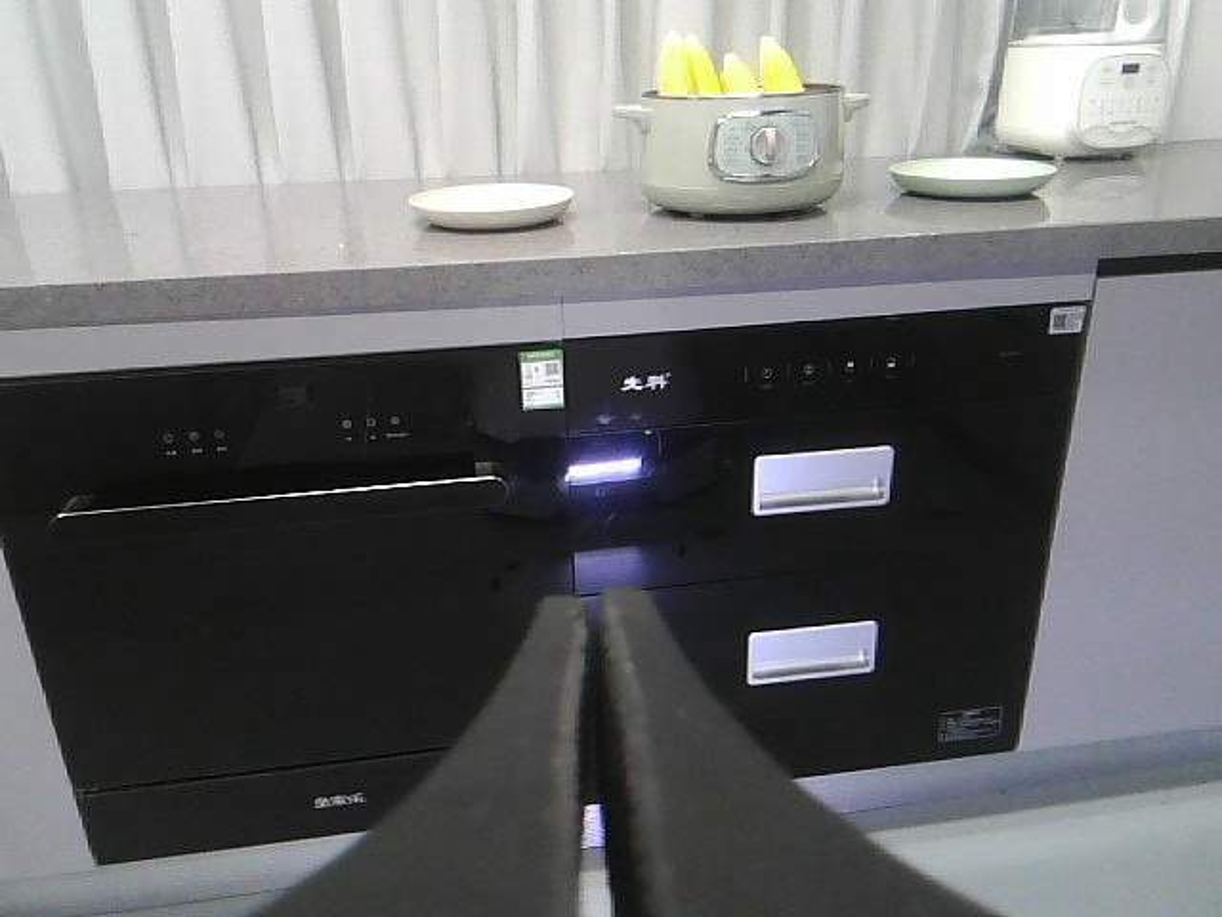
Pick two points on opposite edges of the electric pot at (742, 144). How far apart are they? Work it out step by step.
Actual size ≈ 12.6 cm
Edge pixels: (740, 93), (745, 212)
Size in the image = √((745 - 740)² + (212 - 93)²) = 119 px
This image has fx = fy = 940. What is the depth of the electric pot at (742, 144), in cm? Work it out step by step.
Depth = focal length · actual size / size in the image = 940 · 12.6 / 119 = 99.5 cm
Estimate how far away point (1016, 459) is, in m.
1.122
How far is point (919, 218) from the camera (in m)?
1.066
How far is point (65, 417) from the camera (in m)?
0.941
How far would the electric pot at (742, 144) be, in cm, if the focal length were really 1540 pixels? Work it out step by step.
Depth = focal length · actual size / size in the image = 1540 · 12.6 / 119 = 163.1 cm
